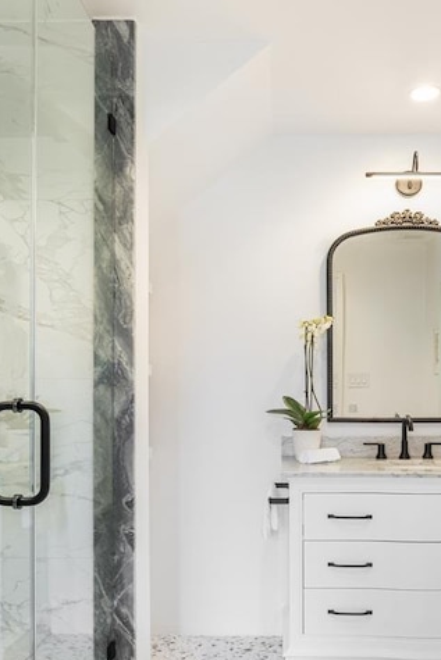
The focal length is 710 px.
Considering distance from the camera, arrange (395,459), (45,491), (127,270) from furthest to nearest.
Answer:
(395,459), (127,270), (45,491)

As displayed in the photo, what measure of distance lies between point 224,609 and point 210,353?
1.19 metres

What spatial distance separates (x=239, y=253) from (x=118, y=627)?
5.79 feet

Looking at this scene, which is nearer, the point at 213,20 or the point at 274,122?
the point at 213,20

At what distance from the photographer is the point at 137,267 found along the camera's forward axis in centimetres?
240

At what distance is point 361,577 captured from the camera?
8.66 feet

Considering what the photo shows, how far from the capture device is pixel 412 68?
9.03 feet

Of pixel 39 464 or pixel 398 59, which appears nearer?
pixel 39 464

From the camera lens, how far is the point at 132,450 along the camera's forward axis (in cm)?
233

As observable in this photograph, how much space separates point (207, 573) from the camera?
3.20m

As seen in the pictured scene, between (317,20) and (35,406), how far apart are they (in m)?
1.60

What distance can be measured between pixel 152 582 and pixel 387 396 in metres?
1.39

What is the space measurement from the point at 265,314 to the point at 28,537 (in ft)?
6.04

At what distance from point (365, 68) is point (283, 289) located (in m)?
1.01

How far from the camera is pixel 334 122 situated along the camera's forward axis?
326cm

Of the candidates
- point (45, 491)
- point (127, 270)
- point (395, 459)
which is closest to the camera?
point (45, 491)

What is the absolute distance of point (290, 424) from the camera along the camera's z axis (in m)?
3.28

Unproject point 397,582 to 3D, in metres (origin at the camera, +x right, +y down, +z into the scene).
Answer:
(0.68, 0.98, 2.63)

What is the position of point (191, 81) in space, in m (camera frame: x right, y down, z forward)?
(-0.10, -0.85, 2.56)

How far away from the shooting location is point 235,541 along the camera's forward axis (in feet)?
10.5

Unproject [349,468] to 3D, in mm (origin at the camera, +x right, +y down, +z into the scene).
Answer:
(512, 552, 2744)

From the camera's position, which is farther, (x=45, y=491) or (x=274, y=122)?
(x=274, y=122)

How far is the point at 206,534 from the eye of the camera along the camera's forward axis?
10.6 feet
